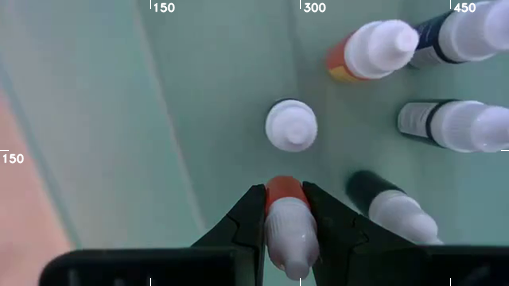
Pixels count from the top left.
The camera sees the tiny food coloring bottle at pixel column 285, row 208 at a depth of 8 cm.
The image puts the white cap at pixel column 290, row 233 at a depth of 7 cm.
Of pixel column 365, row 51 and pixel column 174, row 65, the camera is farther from pixel column 174, row 65.
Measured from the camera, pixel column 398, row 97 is 11 cm away.
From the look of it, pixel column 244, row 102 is 12 cm from the camera.
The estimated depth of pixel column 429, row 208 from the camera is 12 cm.
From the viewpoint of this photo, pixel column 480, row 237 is 13 cm away.
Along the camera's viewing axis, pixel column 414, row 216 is 8 cm out.
